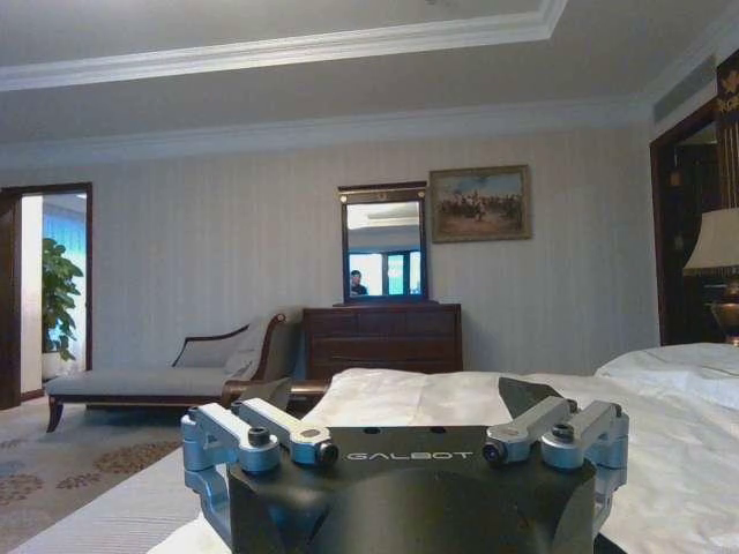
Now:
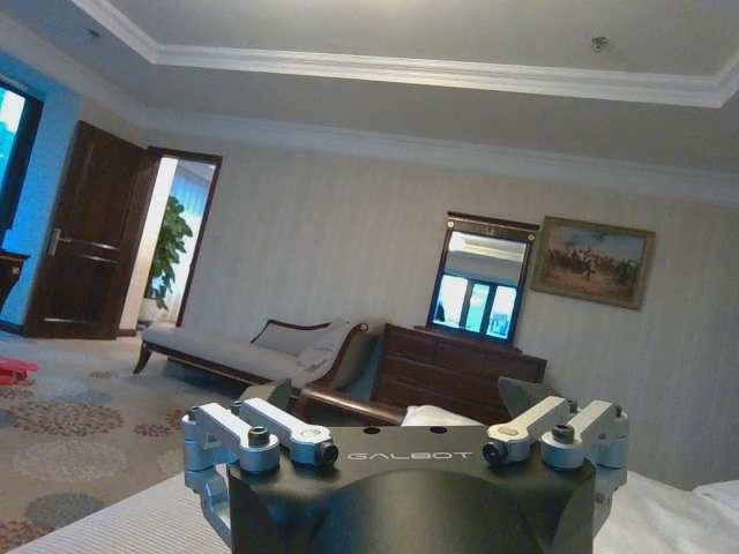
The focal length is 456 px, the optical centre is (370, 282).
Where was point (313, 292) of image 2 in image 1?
[225, 299]
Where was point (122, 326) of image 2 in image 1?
[25, 389]
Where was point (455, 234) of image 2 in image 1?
[350, 208]
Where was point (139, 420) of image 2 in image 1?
[61, 476]
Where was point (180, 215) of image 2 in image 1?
[63, 256]
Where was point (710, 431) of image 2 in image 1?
[612, 328]
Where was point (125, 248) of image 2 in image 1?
[4, 307]
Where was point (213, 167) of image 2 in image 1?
[83, 197]
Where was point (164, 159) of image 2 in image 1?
[25, 199]
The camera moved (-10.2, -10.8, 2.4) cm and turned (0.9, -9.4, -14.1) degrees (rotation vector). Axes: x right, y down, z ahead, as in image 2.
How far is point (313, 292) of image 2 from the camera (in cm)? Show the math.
Match in image 1: (225, 299)
Lens distortion: small
With the camera's turn undone = (225, 299) rotated by (-0.9, 9.4, 14.1) degrees = (303, 280)
Parallax in y = 280 − 292 = -12 px
Pixels from centre = 280 − 282 = -2 px
Depth = (focal length × move down − pixels from centre × move ahead) ÷ parallax = (456 × (-10.8) − (-2) × 2.4) ÷ (-12) = (-4924.8 − (-4.8)) ÷ (-12) = -4920 ÷ (-12) = 410.0 cm
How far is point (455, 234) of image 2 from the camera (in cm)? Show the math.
Match in image 1: (350, 208)
Lens distortion: small
With the camera's turn undone = (350, 208) rotated by (-0.9, 9.4, 14.1) degrees = (442, 221)
Parallax in x = 442 − 455 = -13 px
Pixels from centre = 442 − 370 = 72 px
Depth = (focal length × move right − pixels from centre × move ahead) ÷ parallax = (456 × (-10.2) − 72 × 2.4) ÷ (-13) = (-4651.2 − 172.8) ÷ (-13) = -4824 ÷ (-13) = 371.1 cm
